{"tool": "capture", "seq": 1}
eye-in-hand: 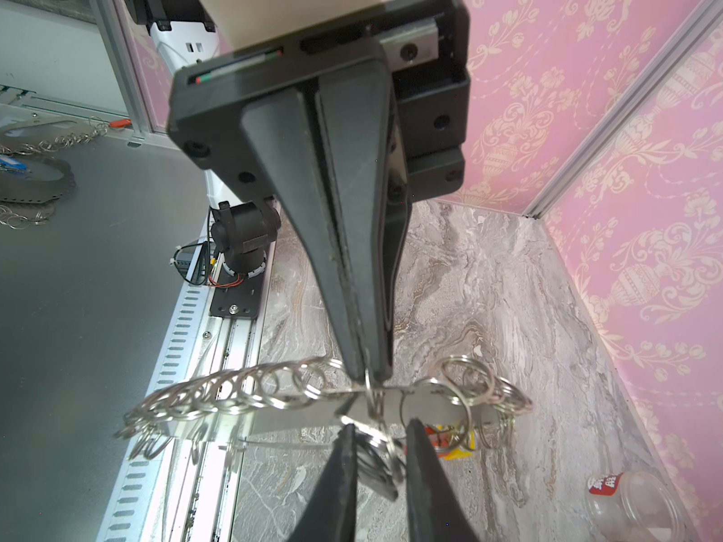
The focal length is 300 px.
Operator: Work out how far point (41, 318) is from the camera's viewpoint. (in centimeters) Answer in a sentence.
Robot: Its depth is about 44.0 centimeters.
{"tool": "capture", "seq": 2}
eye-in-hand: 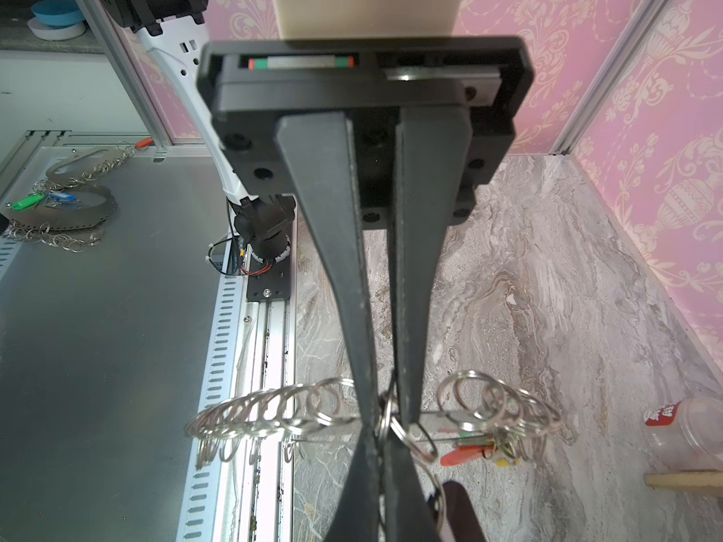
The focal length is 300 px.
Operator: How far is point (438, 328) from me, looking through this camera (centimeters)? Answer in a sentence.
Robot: Its depth is about 51.6 centimeters.
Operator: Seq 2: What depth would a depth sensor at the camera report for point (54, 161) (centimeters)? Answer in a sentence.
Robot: That's 68.0 centimeters.
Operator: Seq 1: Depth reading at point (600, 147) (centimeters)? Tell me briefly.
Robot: 71.3 centimeters or so.
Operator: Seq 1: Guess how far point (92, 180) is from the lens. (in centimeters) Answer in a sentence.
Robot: It's 57.6 centimeters away.
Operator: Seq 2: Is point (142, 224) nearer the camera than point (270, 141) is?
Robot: no
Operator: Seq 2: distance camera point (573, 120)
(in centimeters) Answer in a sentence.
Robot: It's about 75.9 centimeters away.
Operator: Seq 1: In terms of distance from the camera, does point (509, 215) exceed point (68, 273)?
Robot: yes
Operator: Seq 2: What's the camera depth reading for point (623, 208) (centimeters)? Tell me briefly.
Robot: Roughly 66.9 centimeters.
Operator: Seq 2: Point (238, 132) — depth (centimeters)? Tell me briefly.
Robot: Roughly 9.2 centimeters from the viewpoint.
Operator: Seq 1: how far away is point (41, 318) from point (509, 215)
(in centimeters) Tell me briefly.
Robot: About 95.1 centimeters, straight-line.
